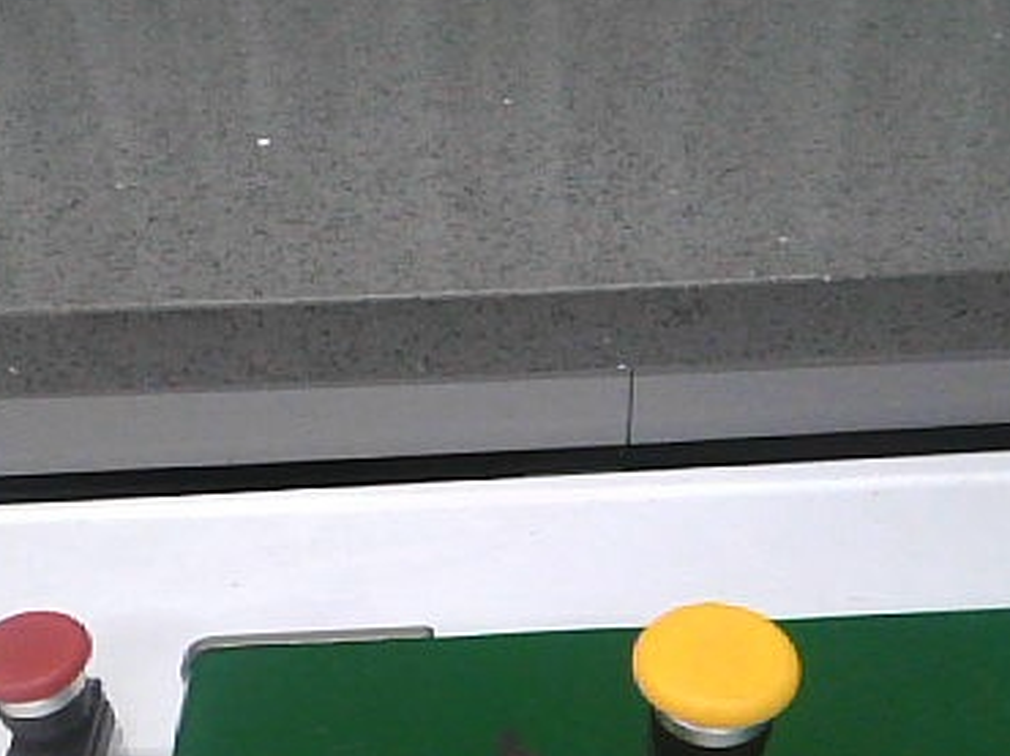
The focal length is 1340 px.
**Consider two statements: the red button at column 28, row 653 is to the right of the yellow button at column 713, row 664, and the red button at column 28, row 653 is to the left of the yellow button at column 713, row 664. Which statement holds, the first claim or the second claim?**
the second claim

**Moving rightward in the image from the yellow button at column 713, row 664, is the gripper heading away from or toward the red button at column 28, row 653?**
away from

